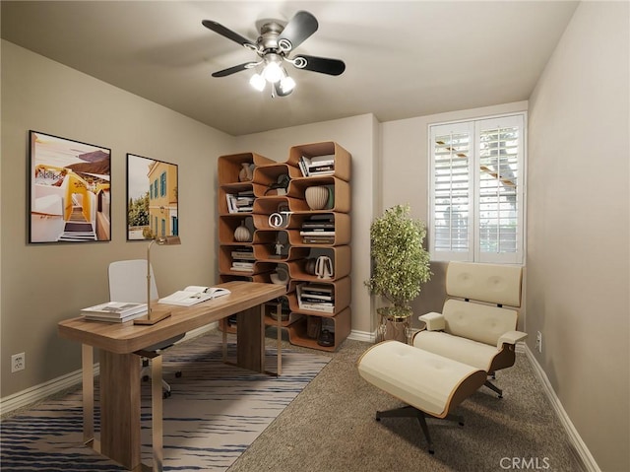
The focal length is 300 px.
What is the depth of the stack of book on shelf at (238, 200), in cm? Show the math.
Edges: (225, 197), (255, 197)
Physical size ≈ 36.6 cm
Size in the image = 255 - 225 = 30 px
Distance = focal length · physical size / size in the image = 300 · 36.6 / 30 = 366.0 cm
